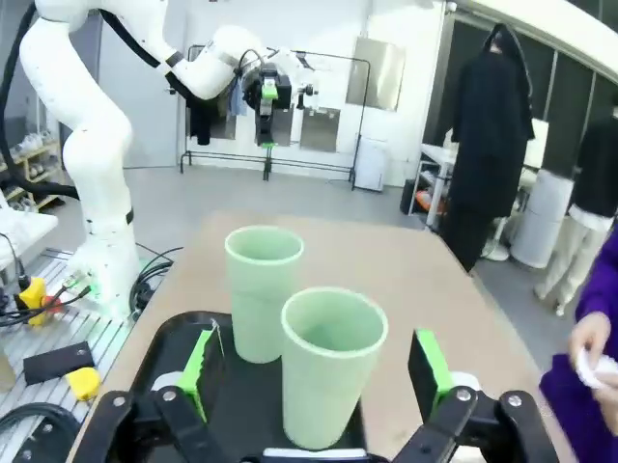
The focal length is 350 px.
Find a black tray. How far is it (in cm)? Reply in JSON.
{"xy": [245, 420], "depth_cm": 34.3}
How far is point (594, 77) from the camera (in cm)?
337.0
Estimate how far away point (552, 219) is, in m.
2.428
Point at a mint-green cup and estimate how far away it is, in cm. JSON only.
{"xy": [254, 286], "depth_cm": 36.1}
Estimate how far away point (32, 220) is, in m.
0.823
